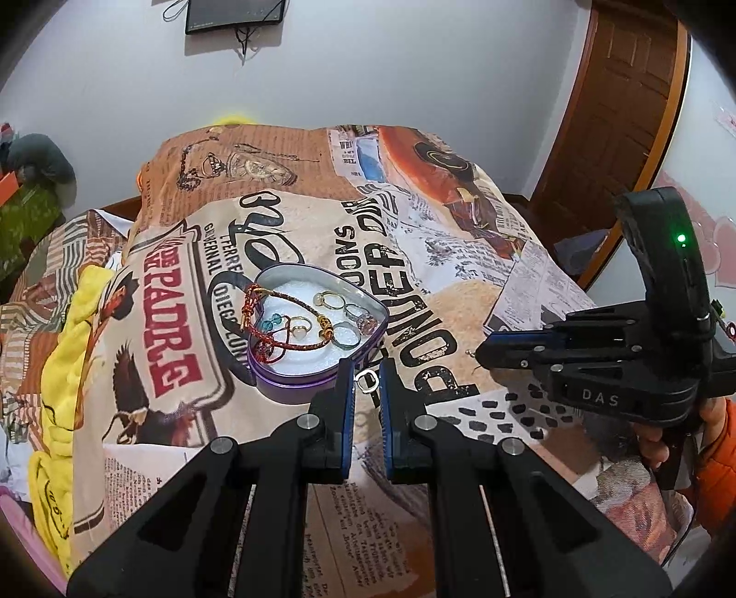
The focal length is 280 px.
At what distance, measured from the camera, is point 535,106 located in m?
1.362

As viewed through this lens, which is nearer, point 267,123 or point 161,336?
point 161,336

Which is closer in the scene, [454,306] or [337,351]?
[337,351]

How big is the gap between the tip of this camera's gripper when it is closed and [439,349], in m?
0.075

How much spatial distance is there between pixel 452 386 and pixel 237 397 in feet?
0.442

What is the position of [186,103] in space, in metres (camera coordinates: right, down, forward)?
(-0.783, -0.830, 0.806)

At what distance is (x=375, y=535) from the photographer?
9.9 centimetres

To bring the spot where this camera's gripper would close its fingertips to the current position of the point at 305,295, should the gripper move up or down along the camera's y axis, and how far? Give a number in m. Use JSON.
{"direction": "up", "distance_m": 0.036}

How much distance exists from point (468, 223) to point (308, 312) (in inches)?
16.56

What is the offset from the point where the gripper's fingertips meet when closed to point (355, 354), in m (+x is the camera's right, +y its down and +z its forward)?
(-0.008, 0.002, 0.048)

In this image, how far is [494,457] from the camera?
6.3 centimetres

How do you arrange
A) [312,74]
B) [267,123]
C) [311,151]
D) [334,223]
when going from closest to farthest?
[334,223] < [311,151] < [312,74] < [267,123]

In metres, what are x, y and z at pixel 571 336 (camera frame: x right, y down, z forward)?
(0.138, 0.027, 0.155)

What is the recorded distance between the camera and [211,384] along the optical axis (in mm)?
153

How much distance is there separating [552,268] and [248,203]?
0.457 metres

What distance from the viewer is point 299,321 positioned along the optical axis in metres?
0.192

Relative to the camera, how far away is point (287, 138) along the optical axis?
0.564 metres

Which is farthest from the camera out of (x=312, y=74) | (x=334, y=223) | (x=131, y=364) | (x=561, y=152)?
(x=561, y=152)

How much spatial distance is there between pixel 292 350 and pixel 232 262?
0.112m

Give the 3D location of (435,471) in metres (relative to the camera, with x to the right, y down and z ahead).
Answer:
(0.017, 0.044, 0.061)

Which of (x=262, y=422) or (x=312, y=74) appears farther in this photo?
(x=312, y=74)

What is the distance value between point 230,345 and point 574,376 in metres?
0.214

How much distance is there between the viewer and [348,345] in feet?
0.614

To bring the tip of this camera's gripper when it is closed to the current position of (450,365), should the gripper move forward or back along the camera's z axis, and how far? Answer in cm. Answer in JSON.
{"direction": "forward", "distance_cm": 4.5}

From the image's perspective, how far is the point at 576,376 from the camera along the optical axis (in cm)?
10.3

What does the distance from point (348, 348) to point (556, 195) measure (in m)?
2.163

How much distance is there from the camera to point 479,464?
0.204ft
